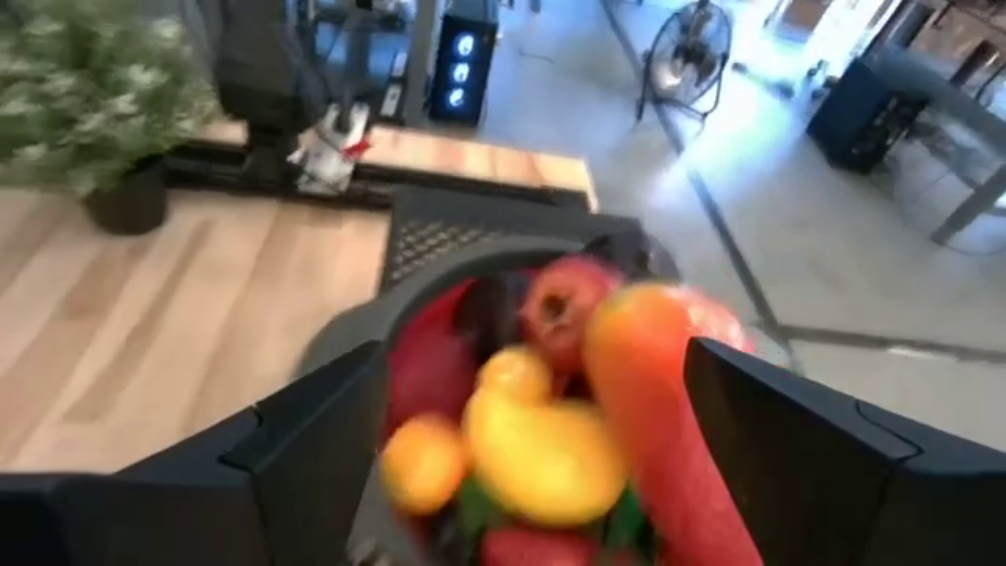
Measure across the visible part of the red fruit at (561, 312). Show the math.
Physical span: about 4.3 cm
Opposite edges: (541, 355), (588, 257)
Apparent span = sqrt((588 - 541)^2 + (355 - 257)^2) = 109 px
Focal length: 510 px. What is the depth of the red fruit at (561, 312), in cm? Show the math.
Depth = focal length * physical span / apparent span = 510 * 4.3 / 109 = 20.1 cm
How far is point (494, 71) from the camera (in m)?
2.88
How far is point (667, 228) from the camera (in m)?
2.18
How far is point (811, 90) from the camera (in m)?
3.48
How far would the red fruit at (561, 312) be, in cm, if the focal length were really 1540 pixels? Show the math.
Depth = focal length * physical span / apparent span = 1540 * 4.3 / 109 = 60.8 cm
